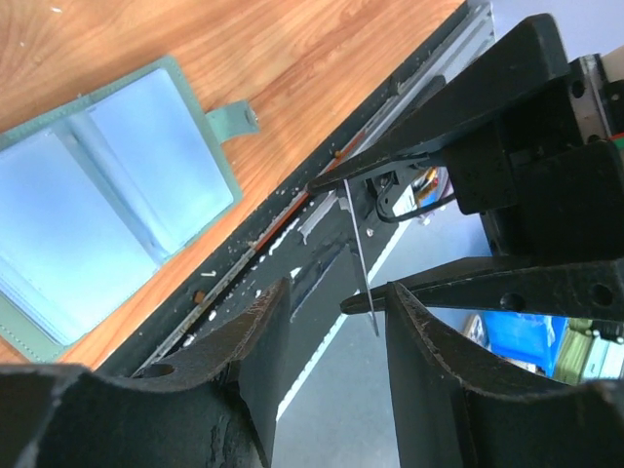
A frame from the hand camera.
**Question:** What's the depth of point [391, 74] in this frame?
**Answer:** 44.5 centimetres.

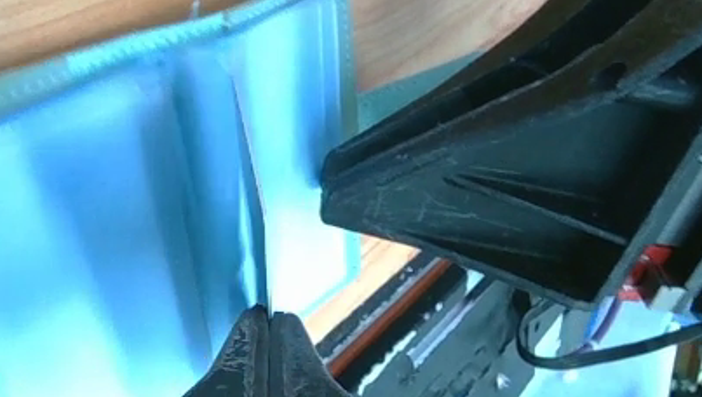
**Question:** What's the depth of point [438, 164] in this frame?
**Answer:** 19.7 centimetres.

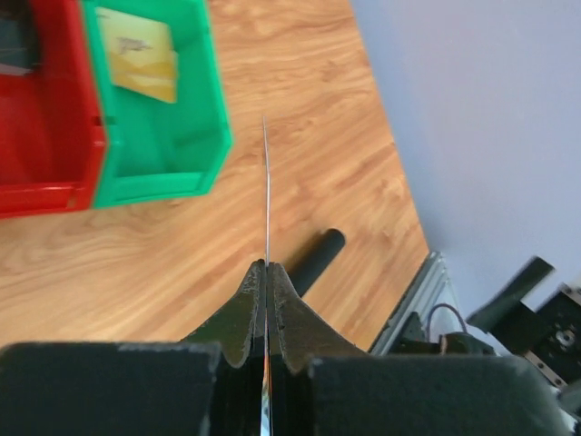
**Question:** What's the depth of point [534, 45] in this frame?
**Answer:** 67.0 centimetres.

